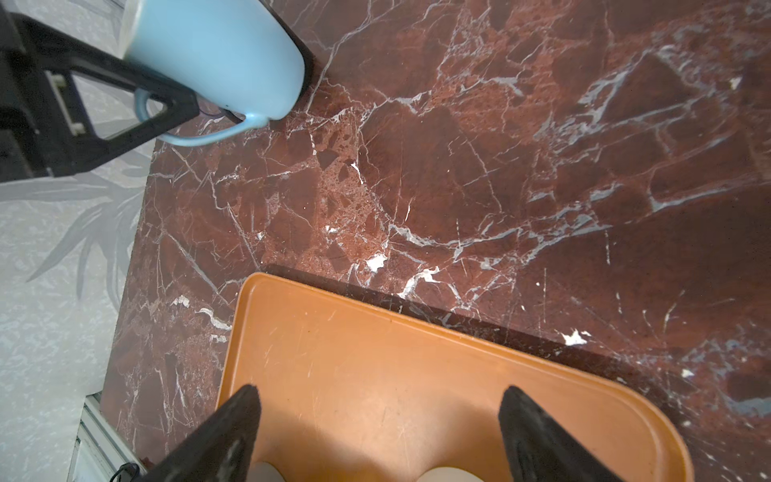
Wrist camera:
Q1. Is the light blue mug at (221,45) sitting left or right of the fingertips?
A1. left

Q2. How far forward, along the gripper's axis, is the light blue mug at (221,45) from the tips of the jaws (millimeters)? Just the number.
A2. 150

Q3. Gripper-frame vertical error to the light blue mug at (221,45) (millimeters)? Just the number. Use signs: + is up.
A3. 115

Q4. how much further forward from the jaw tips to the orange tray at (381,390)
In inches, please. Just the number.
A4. 3.7

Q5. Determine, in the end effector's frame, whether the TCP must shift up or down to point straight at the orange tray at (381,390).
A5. down

